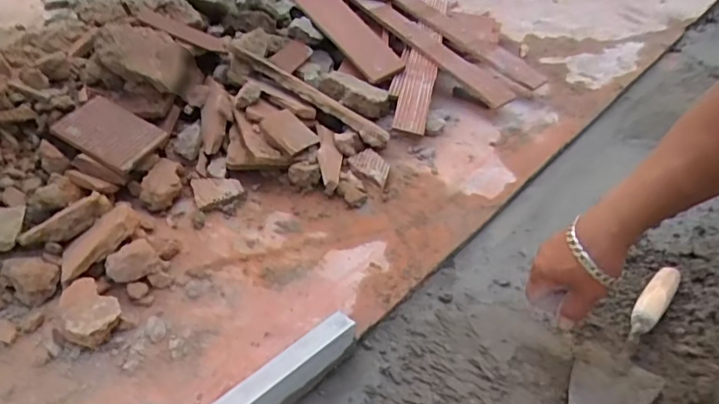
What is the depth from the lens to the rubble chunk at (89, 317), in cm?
61.1
